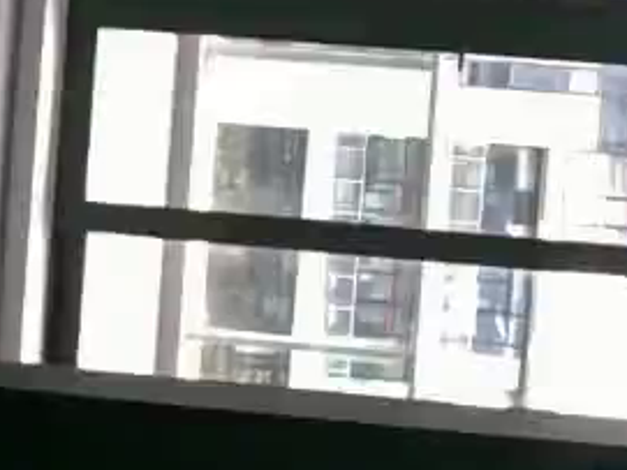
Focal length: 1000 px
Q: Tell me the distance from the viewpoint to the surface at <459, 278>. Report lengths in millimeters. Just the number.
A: 2611
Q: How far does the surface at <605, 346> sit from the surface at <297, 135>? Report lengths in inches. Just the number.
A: 38.5
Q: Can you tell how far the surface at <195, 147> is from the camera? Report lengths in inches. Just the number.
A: 106.8
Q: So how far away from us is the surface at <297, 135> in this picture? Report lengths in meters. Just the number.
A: 2.664
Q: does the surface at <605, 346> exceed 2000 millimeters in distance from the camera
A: Yes
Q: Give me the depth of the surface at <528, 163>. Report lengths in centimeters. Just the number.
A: 255.5
